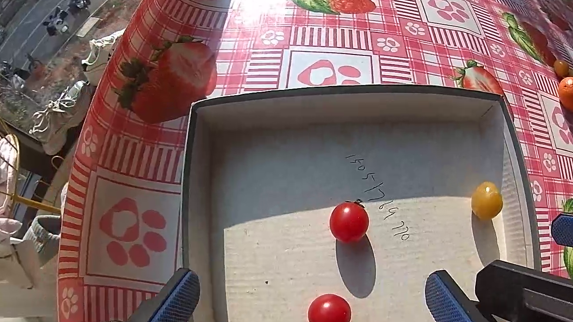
* **camera-to-red cherry tomato at (348, 218) distance:** 13.9 cm
* **the red cherry tomato at (348, 218) width across:** 2.0 cm
